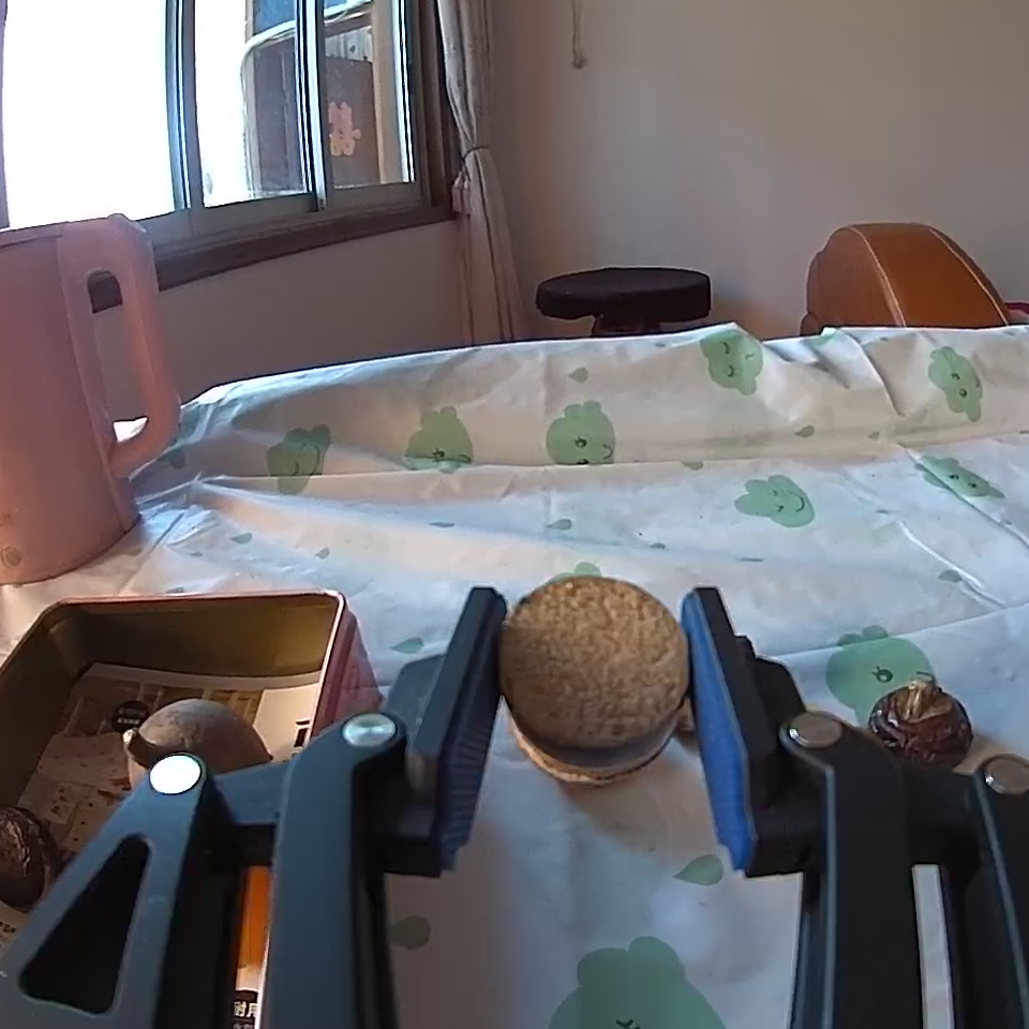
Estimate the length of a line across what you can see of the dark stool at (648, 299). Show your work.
Actual size ≈ 56.2 cm
Edge pixels: (537, 306), (710, 296)
Size in pixels = √((710 − 537)² + (306 − 296)²) = 173 px
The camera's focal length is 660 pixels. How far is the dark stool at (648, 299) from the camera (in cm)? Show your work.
Distance = focal length × actual size ÷ size in pixels = 660 × 56.2 ÷ 173 = 214.4 cm
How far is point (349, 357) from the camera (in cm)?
178.4
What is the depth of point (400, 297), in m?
2.014
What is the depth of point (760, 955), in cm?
12.8
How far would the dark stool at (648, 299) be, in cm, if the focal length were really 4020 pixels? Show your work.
Distance = focal length × actual size ÷ size in pixels = 4020 × 56.2 ÷ 173 = 1305.9 cm
